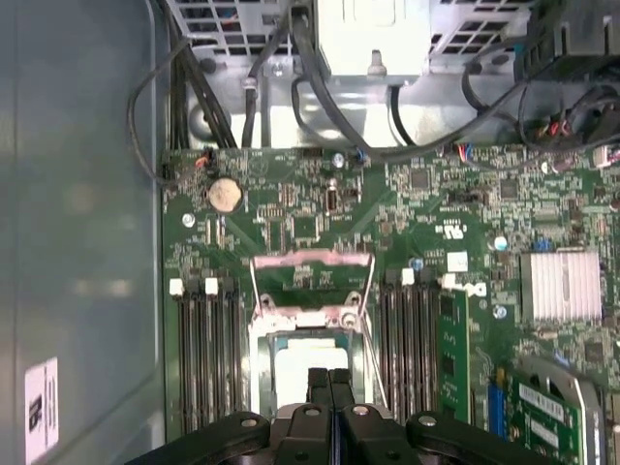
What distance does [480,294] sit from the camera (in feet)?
0.795

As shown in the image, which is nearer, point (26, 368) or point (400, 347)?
point (26, 368)

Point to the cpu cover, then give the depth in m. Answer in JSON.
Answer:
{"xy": [312, 260], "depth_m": 0.239}

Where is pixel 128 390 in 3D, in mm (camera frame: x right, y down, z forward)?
(-89, 77, 190)

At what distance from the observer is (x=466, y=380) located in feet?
0.684

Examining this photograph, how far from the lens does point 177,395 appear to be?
23.3 centimetres

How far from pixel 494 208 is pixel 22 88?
0.246 meters

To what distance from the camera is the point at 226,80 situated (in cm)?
25.9

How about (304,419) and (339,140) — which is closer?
(304,419)

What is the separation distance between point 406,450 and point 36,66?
164 millimetres

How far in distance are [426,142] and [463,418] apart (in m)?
0.170

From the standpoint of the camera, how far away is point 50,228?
13.4 centimetres

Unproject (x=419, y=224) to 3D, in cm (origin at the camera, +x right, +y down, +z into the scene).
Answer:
(7.1, -0.8, 24.3)

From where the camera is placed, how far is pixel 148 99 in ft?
0.739

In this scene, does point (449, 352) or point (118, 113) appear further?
point (449, 352)

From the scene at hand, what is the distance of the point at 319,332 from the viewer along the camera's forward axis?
233 millimetres

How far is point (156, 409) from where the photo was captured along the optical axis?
0.735ft

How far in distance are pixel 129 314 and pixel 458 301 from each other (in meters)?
0.176
